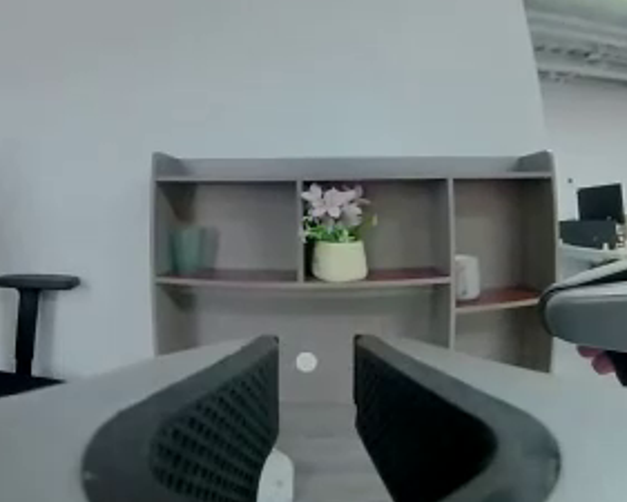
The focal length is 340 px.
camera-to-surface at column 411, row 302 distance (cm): 80.0
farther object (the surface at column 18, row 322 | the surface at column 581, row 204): surface at column 581, row 204
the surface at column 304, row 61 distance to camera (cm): 73.7
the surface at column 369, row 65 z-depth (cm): 73.6
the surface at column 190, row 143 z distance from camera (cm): 76.6
